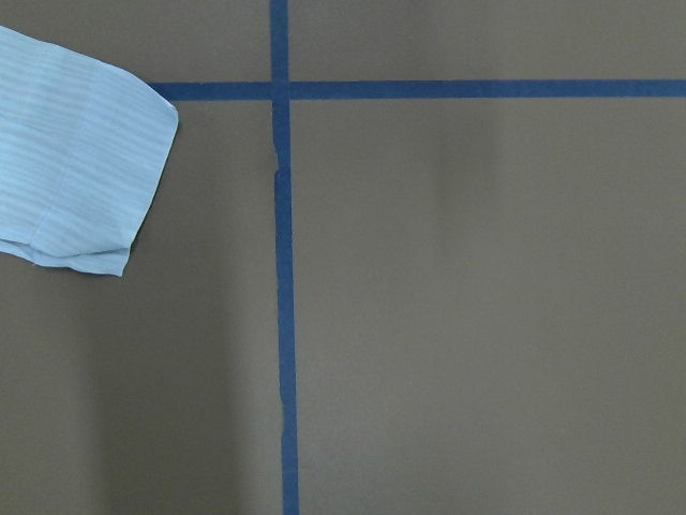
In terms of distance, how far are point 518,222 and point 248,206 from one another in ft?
0.522

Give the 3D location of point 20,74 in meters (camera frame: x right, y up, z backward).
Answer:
(-0.178, 0.100, -0.272)

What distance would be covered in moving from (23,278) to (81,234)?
0.046 metres

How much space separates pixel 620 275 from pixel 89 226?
0.313 m

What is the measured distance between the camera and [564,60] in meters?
0.286

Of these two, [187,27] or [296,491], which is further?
[296,491]

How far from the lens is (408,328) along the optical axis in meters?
0.298

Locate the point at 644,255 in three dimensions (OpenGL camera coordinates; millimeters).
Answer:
(182, 0, -300)

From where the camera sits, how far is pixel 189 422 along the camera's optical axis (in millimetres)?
298

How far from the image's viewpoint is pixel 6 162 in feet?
0.907

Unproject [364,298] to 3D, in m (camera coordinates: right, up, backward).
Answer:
(0.012, -0.025, -0.295)

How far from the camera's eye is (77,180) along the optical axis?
279 millimetres

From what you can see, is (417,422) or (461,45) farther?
(417,422)

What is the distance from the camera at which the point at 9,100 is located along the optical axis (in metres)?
0.273

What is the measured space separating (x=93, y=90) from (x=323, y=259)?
158 millimetres

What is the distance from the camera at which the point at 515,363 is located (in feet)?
0.995

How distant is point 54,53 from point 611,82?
0.316 meters

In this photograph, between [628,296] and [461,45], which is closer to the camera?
[461,45]

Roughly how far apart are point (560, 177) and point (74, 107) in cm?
28.0

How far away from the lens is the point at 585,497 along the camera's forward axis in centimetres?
31.4

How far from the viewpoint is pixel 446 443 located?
306 mm
